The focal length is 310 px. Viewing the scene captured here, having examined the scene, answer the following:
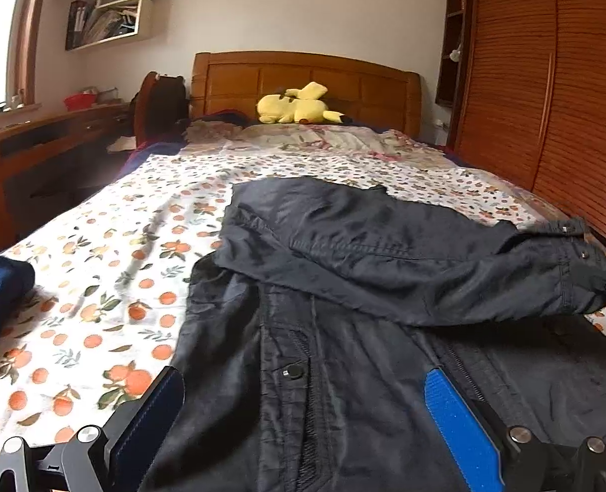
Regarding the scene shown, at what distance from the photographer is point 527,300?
0.22m

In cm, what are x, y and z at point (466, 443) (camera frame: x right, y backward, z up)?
(4.9, -6.7, -5.7)

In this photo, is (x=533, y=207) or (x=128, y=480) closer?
(x=128, y=480)

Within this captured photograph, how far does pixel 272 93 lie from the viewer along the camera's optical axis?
1.73 m

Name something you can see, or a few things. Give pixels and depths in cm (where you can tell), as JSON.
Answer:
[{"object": "black jacket", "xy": [332, 397], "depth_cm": 20.8}, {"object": "orange-print bedsheet", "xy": [117, 268], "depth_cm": 35.7}, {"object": "yellow plush toy", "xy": [294, 106], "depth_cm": 162.5}, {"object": "wooden wardrobe", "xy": [581, 98]}]

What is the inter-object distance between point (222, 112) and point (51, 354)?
1.73m

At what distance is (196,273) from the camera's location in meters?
0.35

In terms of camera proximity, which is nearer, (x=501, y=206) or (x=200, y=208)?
(x=200, y=208)

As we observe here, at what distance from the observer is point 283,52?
5.523 feet

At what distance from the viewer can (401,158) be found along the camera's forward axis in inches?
52.54

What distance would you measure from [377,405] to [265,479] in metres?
0.10

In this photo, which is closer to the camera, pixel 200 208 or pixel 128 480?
pixel 128 480

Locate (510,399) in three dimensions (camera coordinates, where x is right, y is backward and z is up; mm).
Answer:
(178, -193, -124)

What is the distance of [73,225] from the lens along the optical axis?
47.7 cm

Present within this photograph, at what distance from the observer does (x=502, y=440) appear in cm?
5.6

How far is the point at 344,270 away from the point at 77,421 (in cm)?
30.1

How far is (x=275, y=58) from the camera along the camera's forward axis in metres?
1.69

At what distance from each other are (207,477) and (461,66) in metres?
2.01
